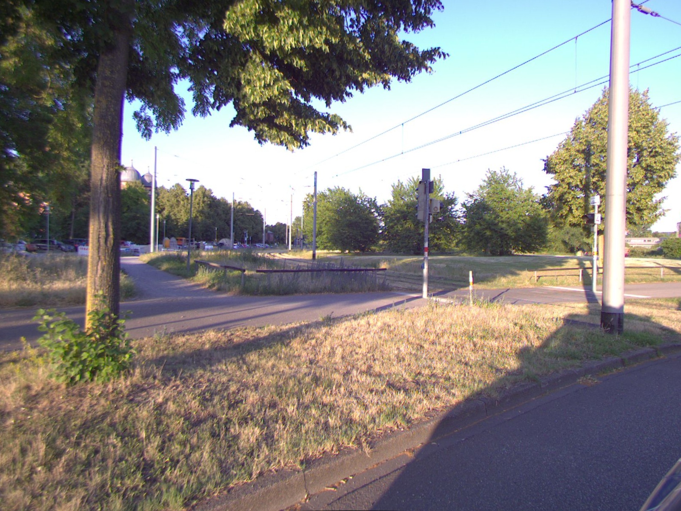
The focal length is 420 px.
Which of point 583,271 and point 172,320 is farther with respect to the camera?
point 583,271

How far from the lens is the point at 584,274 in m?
20.6

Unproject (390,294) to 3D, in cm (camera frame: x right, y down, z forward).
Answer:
(159, 116, 1322)

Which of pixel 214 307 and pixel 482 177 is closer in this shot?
pixel 214 307

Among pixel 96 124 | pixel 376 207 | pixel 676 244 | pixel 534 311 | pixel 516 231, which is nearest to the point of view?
pixel 96 124

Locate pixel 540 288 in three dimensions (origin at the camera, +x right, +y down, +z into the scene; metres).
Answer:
(7.96, 1.25, 16.57)

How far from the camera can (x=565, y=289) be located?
52.7 ft

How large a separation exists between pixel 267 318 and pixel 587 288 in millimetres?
13292

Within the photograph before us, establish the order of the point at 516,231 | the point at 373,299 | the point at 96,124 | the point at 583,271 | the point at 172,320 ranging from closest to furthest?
the point at 96,124 < the point at 172,320 < the point at 373,299 < the point at 583,271 < the point at 516,231

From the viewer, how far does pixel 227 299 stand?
10.9 meters

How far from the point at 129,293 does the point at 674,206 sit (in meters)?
23.2

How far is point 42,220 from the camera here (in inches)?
2081

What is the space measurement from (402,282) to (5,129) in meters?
16.1

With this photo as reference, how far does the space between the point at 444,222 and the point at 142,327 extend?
4671 centimetres

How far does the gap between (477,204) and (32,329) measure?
4619 cm

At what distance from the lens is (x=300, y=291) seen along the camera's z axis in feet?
42.1

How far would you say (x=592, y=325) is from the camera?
7861 mm

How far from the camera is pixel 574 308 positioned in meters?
11.2

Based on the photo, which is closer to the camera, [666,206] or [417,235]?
[666,206]

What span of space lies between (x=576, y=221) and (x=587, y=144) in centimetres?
436

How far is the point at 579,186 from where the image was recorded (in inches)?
949

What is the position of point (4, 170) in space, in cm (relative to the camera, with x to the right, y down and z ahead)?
(-1268, -311, 1632)

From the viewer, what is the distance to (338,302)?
428 inches
